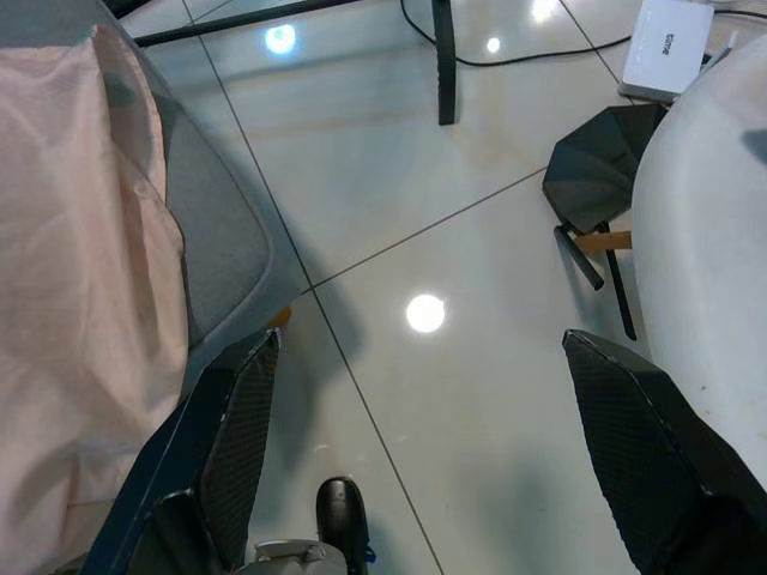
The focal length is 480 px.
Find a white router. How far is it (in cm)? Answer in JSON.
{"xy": [672, 29], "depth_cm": 75.7}
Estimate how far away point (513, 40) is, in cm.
82.3
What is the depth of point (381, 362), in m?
0.717
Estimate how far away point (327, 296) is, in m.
0.756
